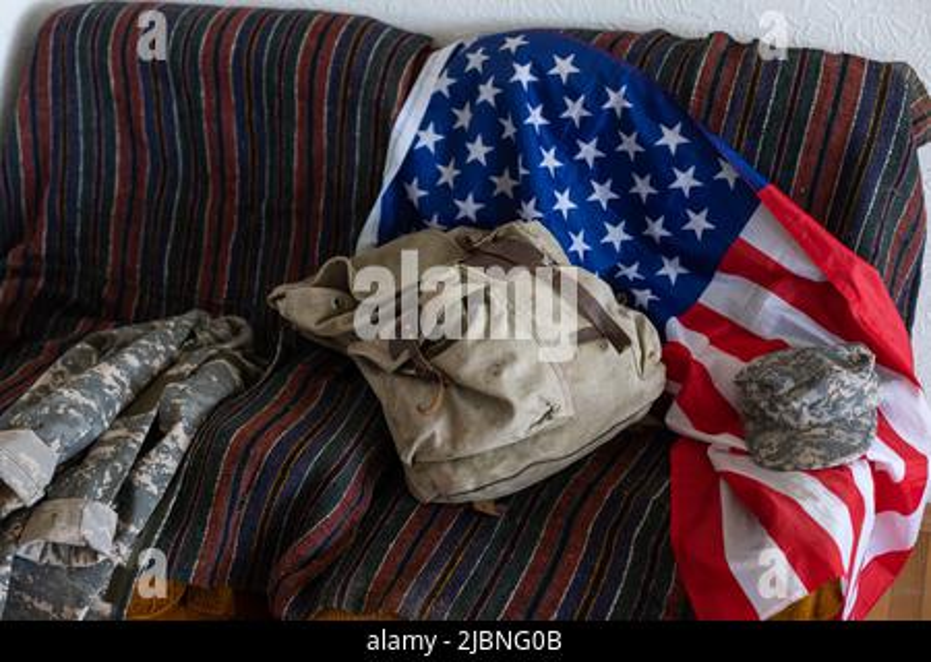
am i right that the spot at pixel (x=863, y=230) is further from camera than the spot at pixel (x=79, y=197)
no
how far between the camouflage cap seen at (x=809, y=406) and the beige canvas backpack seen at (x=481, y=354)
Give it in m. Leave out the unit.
0.41
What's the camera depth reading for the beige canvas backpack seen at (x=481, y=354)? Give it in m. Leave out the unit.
1.95
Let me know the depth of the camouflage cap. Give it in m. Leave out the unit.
1.94
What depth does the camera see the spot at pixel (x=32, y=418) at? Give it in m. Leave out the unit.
1.98
